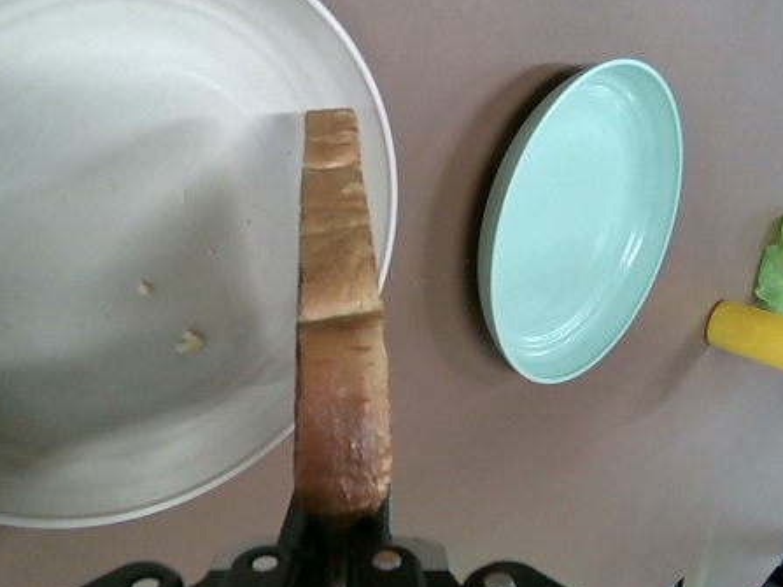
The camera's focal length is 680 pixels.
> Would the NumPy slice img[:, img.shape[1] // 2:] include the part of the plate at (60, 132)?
no
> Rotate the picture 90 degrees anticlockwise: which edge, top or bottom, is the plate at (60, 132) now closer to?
bottom
